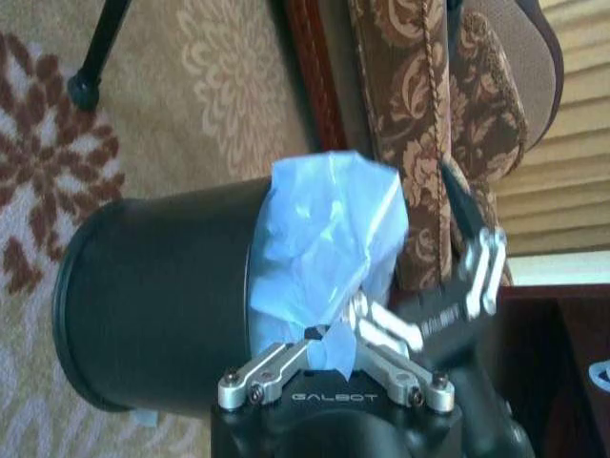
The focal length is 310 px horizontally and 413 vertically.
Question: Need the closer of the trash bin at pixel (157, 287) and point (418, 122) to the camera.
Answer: The trash bin at pixel (157, 287)

